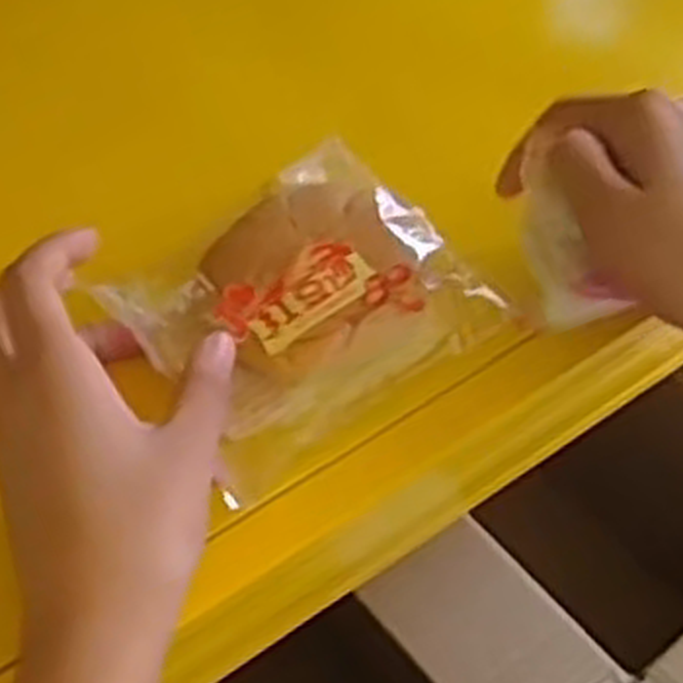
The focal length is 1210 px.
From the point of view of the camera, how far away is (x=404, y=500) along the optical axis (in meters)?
0.446

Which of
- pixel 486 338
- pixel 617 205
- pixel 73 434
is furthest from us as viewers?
pixel 486 338

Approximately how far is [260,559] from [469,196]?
0.186 metres

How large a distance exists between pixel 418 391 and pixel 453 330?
0.081 ft

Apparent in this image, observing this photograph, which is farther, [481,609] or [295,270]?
[481,609]

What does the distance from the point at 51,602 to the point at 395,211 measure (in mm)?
192

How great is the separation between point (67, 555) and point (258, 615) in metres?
0.110

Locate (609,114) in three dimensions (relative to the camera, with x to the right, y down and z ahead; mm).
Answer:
(87, -74, 408)

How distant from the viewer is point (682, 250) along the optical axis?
38.1cm

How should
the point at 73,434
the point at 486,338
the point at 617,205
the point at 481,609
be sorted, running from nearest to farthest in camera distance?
the point at 73,434 → the point at 617,205 → the point at 486,338 → the point at 481,609

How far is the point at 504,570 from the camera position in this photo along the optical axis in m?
0.596

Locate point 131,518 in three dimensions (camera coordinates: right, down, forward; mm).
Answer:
(-57, 48, 326)

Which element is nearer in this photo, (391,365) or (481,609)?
(391,365)

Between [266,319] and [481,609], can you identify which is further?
[481,609]

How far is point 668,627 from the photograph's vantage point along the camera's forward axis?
734 mm

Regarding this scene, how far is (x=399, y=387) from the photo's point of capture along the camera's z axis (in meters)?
0.411

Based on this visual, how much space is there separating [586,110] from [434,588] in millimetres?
259

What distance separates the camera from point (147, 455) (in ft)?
1.112

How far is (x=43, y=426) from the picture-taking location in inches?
13.27

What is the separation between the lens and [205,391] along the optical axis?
0.374m

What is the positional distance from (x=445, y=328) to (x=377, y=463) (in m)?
0.053

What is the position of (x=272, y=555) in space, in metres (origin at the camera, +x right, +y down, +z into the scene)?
(-0.024, 0.073, 0.410)

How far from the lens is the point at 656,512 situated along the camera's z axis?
0.729 m
